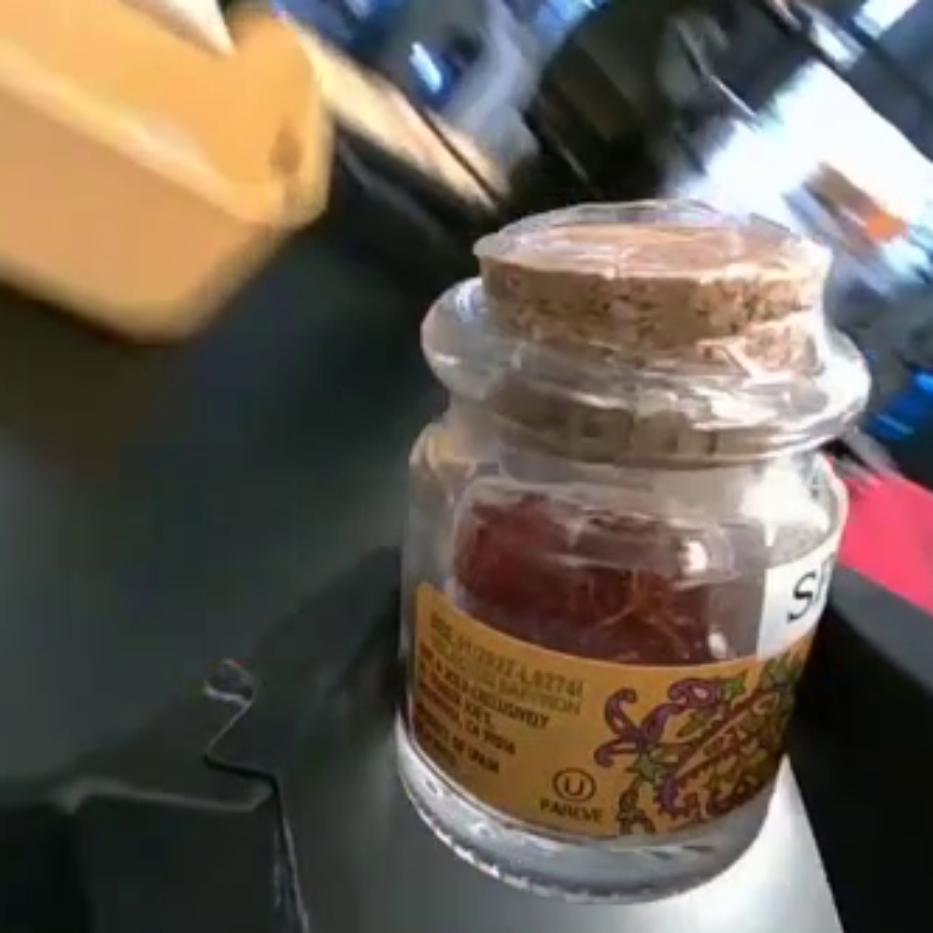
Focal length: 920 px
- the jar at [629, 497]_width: 1.4 inches
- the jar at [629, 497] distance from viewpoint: 2.7 inches
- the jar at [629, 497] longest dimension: 2.5 inches
